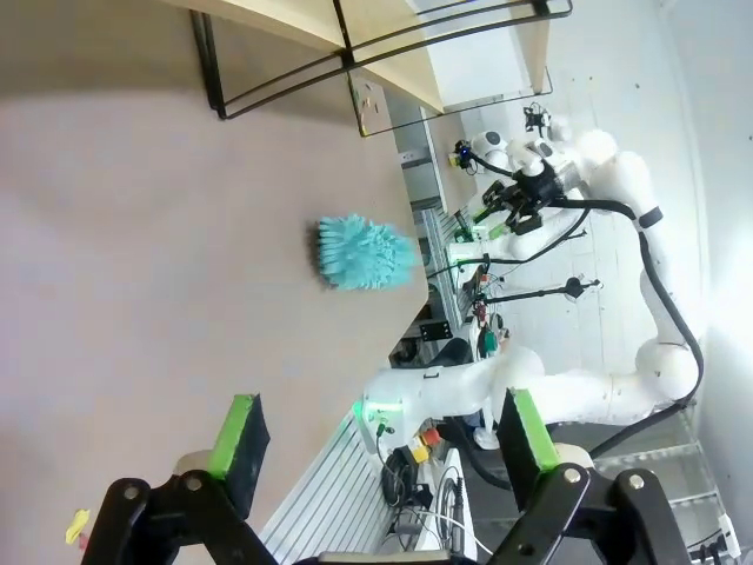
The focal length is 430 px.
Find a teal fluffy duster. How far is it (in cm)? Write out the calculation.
Position in the image: (365, 253)
Edge pixels: (367, 220), (367, 287)
Size in the image = 287 - 220 = 67 px
Actual size: about 9.7 cm
Distance = focal length * actual size / size in the image = 430 * 9.7 / 67 = 62.3 cm
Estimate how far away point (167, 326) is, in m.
0.324
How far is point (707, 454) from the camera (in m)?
3.087
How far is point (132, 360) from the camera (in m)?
0.286
